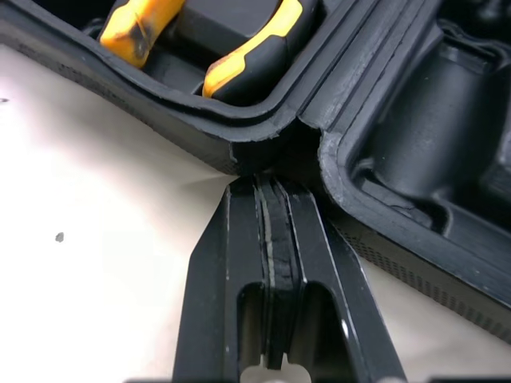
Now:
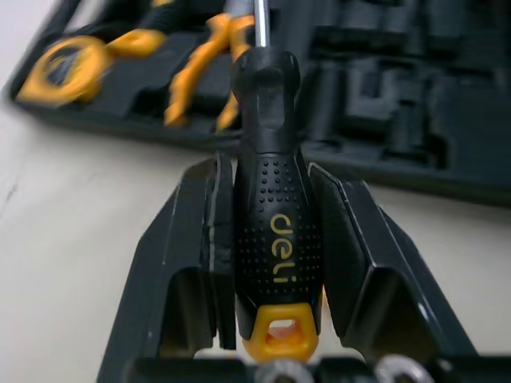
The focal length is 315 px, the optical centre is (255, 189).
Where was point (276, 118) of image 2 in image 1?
moved
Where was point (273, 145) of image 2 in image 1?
moved
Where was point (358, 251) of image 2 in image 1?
on the gripper
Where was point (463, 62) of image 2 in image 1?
out of view
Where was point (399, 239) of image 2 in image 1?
on the gripper
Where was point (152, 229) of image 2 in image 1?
on the gripper
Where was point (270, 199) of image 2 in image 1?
moved
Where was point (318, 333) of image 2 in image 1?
on the gripper
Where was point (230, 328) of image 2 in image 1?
on the gripper
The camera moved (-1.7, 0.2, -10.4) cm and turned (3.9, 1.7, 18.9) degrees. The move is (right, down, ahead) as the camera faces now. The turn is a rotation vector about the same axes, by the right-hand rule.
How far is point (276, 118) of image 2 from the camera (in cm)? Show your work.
In image 1: it moved, so can't triangulate
Depth: about 8.4 cm
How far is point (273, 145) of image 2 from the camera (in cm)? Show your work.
In image 1: it moved, so can't triangulate
Depth: about 8.0 cm
